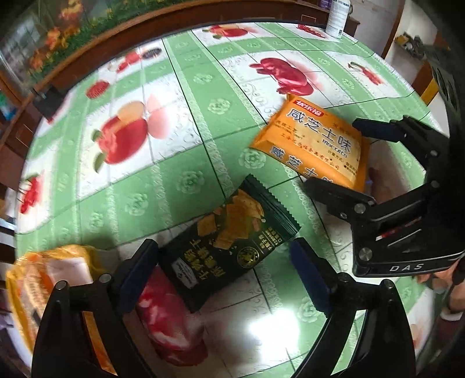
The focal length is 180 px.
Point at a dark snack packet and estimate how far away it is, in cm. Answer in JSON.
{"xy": [230, 247], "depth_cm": 10.6}
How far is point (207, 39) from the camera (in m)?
0.224
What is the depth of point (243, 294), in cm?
10.3
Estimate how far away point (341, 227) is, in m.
0.112
